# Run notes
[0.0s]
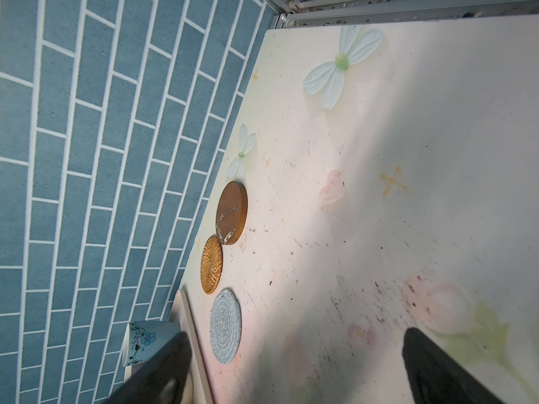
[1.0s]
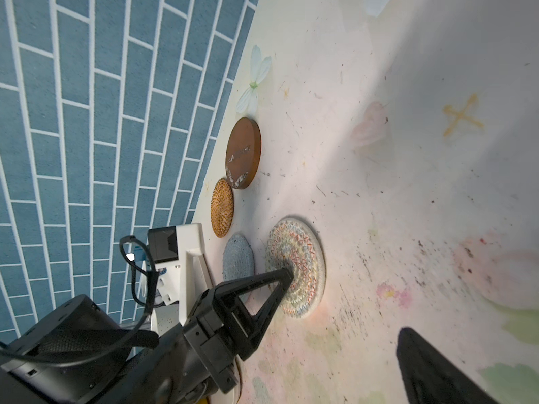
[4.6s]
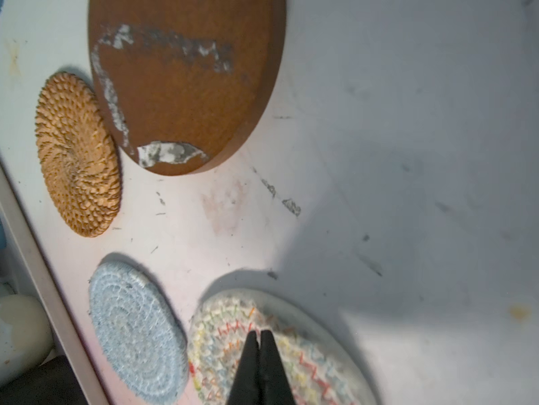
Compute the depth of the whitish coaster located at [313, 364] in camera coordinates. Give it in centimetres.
Roughly 9.5 cm.

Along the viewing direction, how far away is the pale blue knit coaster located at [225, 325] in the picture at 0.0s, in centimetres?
Roughly 37.1 cm.

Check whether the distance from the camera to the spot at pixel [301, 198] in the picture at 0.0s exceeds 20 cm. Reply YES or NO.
YES.

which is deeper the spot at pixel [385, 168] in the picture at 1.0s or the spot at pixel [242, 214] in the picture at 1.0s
The spot at pixel [242, 214] in the picture at 1.0s.

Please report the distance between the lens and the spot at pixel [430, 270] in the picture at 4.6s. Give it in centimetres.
Roughly 7.9 cm.

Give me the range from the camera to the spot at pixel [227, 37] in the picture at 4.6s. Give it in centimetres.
Roughly 8.5 cm.

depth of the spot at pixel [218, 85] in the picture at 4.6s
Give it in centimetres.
Roughly 9.0 cm.

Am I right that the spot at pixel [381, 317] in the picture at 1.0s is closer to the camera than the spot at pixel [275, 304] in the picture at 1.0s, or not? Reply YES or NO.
YES.

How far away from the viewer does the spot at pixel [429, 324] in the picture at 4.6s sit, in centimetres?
Roughly 8.1 cm.

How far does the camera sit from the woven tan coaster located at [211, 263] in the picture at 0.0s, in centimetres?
Roughly 46.9 cm.

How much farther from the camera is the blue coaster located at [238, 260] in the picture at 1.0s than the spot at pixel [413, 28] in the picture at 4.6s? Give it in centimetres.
30.2 cm.

